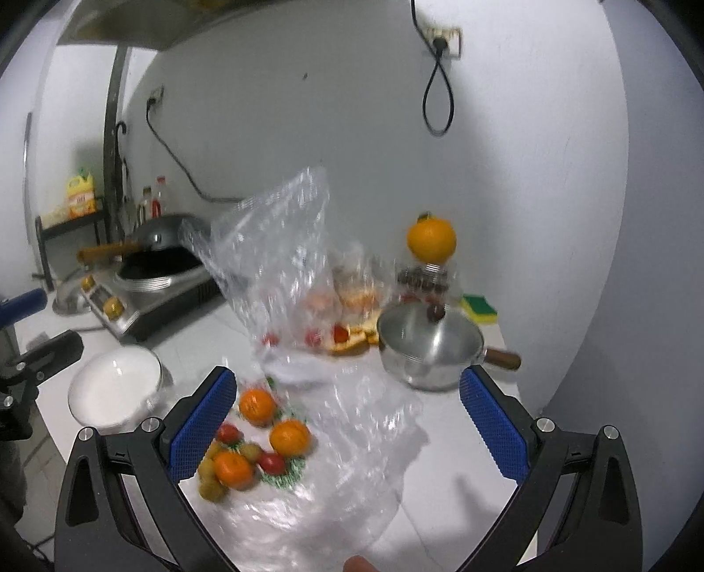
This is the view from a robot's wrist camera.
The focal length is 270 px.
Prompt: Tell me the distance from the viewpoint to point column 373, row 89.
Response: 20.0 inches

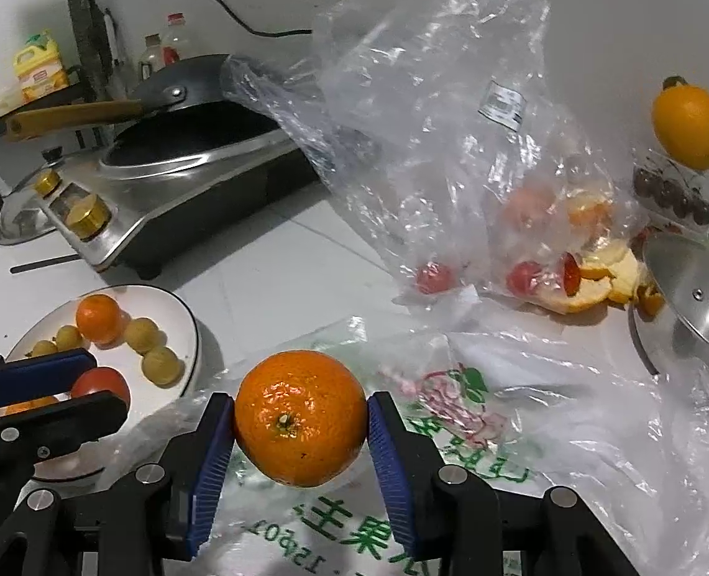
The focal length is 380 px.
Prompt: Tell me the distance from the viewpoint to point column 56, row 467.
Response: 5.9 inches

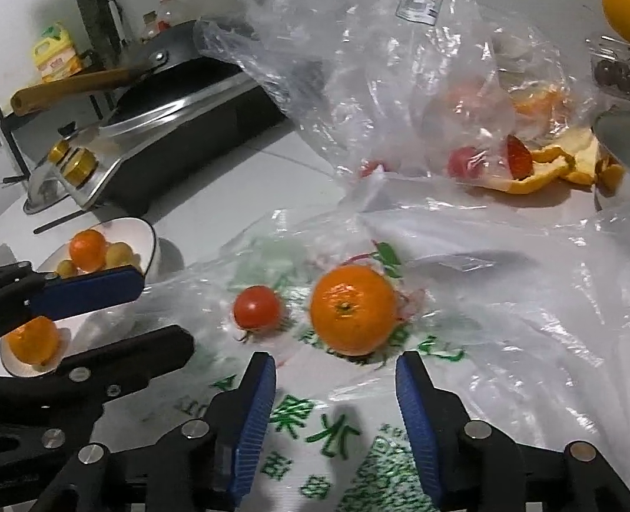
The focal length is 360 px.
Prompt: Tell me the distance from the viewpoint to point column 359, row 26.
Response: 9.3 inches

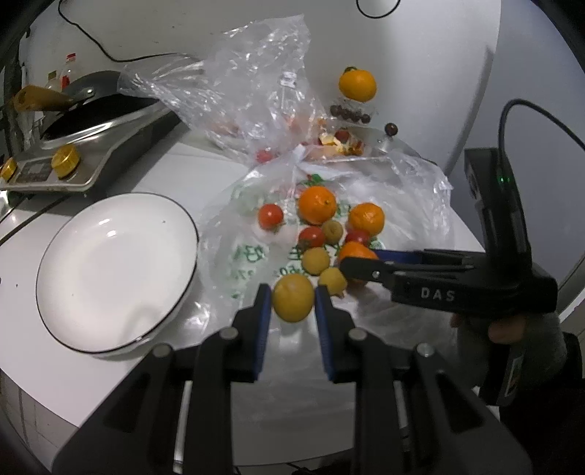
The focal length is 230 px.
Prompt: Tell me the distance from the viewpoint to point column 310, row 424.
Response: 4.4 inches

